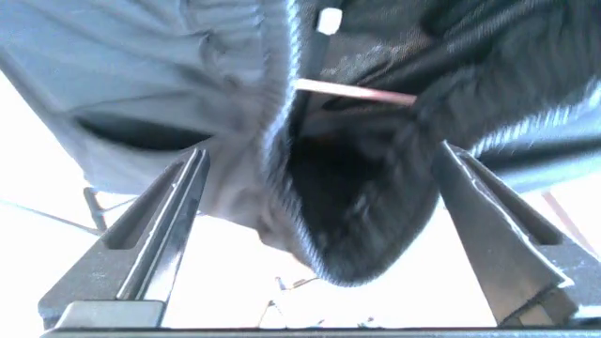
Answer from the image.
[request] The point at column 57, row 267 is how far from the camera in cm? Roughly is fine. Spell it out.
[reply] one hundred two centimetres
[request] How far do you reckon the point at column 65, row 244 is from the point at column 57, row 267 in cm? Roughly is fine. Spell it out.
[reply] eight centimetres
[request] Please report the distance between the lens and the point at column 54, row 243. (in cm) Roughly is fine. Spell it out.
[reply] one hundred six centimetres
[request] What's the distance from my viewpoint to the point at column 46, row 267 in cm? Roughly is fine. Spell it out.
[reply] one hundred two centimetres
